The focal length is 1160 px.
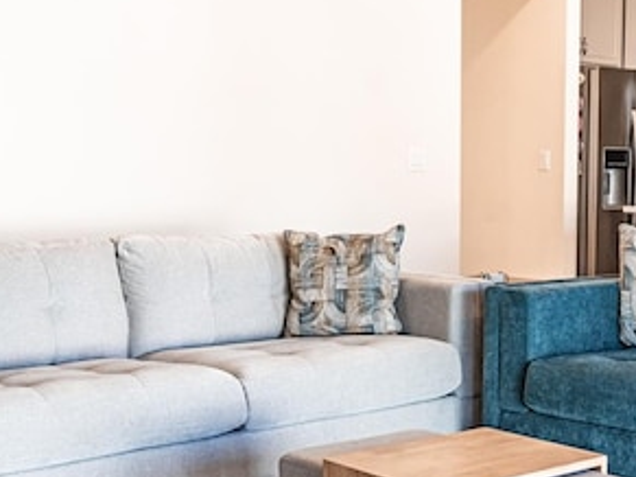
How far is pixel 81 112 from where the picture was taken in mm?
4932

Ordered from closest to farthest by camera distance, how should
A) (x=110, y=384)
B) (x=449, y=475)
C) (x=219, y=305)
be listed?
1. (x=449, y=475)
2. (x=110, y=384)
3. (x=219, y=305)

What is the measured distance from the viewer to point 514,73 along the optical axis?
278 inches

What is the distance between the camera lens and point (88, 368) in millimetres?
3643

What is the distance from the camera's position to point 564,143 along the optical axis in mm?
6775

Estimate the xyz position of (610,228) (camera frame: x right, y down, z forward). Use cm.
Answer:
(181, -6, 706)

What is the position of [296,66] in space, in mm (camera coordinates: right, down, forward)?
(-99, -812, 5582)

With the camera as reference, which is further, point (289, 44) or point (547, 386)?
point (289, 44)

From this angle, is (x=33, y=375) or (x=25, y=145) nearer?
(x=33, y=375)

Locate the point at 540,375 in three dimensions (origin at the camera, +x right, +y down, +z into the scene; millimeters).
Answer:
(724, 444, 3718)

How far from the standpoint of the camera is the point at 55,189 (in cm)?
487

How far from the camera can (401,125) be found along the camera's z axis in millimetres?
6019

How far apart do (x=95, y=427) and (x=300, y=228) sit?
255 cm

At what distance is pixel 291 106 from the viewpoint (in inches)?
219

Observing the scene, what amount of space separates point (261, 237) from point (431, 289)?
700 millimetres

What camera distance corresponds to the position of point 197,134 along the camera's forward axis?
5263 millimetres

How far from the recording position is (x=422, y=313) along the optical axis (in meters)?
4.22

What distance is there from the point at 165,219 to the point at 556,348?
2.04 meters

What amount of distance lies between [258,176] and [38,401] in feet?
8.19

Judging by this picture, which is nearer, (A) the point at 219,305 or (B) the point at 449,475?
(B) the point at 449,475

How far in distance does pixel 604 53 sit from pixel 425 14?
70.3 inches

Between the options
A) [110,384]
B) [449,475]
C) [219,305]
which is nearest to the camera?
[449,475]

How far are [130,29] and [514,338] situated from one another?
223cm
